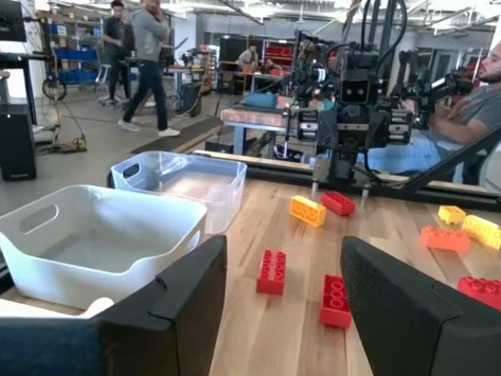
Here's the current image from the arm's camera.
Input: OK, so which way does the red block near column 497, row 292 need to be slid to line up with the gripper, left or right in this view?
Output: left
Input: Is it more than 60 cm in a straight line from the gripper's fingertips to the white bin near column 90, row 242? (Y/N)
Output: N
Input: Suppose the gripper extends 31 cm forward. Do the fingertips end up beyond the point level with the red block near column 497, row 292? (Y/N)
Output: Y
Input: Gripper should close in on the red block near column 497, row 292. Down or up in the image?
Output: down
